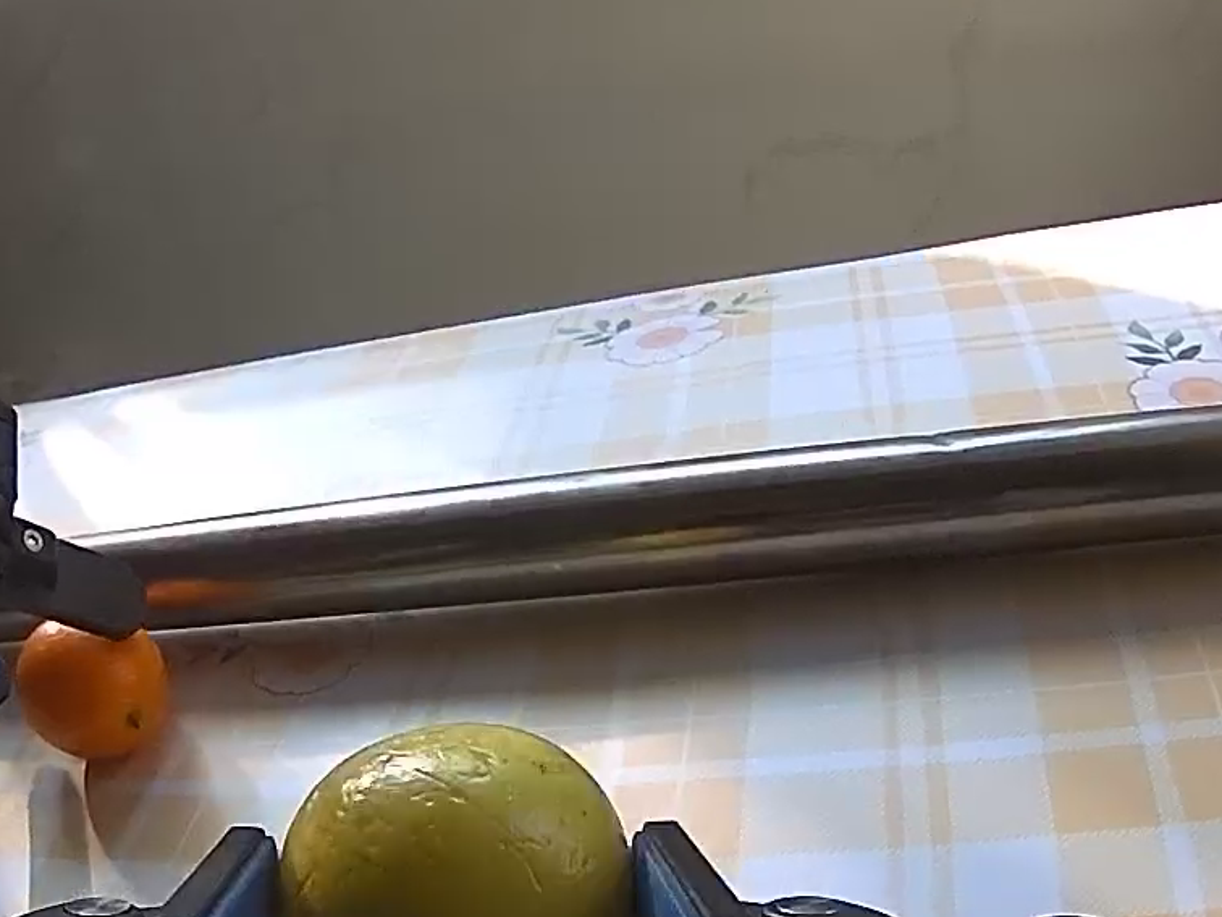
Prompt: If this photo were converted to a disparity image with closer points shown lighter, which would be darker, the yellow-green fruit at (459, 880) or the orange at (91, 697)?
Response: the orange

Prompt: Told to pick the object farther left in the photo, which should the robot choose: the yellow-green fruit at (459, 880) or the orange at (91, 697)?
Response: the orange

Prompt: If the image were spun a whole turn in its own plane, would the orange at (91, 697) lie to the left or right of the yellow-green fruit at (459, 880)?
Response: left

